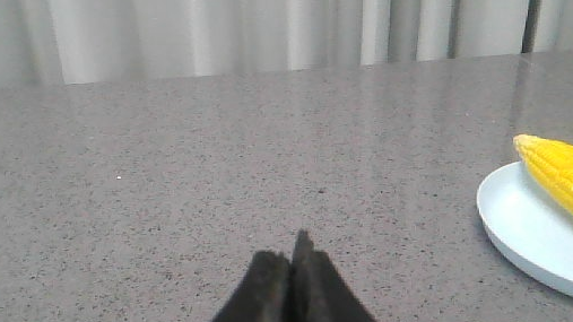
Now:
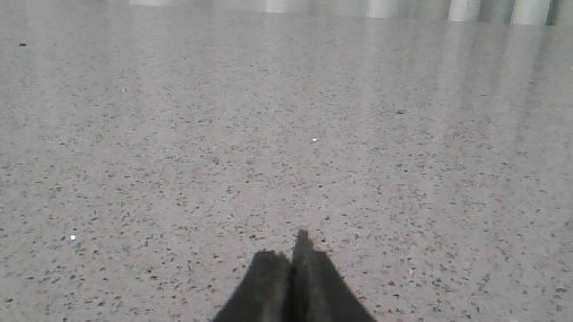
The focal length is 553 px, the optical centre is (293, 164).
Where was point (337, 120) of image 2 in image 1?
[269, 206]
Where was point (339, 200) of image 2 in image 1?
hidden
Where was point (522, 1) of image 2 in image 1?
[424, 38]
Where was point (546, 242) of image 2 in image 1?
[437, 317]
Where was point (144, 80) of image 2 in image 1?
[93, 184]
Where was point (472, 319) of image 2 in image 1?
out of view
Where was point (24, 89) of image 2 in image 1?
out of view
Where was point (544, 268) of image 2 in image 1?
out of view
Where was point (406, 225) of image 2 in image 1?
hidden
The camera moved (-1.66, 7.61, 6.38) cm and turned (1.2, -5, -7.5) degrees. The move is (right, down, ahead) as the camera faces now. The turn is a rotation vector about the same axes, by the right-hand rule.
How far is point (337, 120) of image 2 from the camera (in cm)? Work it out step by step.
Match in image 1: (269, 206)
Lens distortion: small
With the camera's turn undone = (269, 206) rotated by (-1.2, 5, 7.5) degrees = (311, 217)
Disparity in y = 217 - 120 = 97 px
Pixels from centre = 217 - 164 = 53 px
Depth = (focal length × move down - pixels from centre × move ahead) / disparity = (553 × 7.61 - 53 × 6.38) / 97 = (4208.33 - 338.14) / 97 = 3870.19 / 97 = 39.9 cm
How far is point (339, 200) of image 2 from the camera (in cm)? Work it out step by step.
Match in image 1: hidden, so can't triangulate
Depth ≈ 29.4 cm
